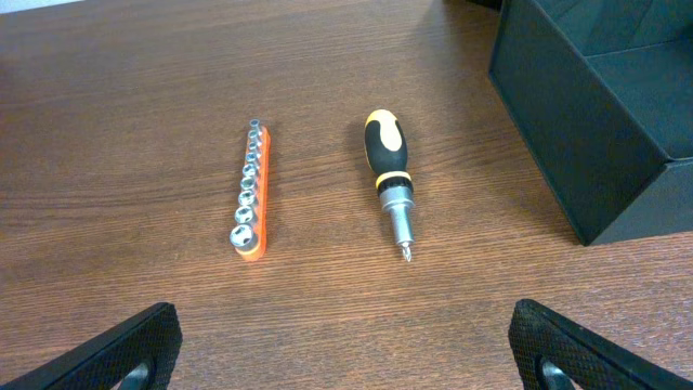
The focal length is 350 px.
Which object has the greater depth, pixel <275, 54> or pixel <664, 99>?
Pixel <275, 54>

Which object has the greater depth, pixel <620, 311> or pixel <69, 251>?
Pixel <69, 251>

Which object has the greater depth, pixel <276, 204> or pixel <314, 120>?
Pixel <314, 120>

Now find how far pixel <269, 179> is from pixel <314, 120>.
7.0 centimetres

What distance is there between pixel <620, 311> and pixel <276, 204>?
22.6 centimetres

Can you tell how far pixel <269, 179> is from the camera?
28.1 centimetres

